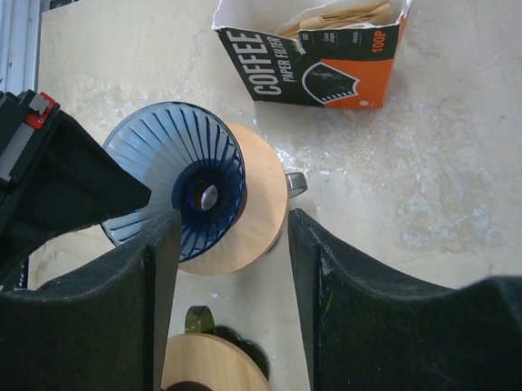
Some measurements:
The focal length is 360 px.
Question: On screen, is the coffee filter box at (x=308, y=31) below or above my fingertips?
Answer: above

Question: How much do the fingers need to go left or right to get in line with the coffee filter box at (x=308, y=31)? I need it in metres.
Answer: right 0.051 m

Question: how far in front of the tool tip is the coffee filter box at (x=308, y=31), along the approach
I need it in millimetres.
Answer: 154 mm

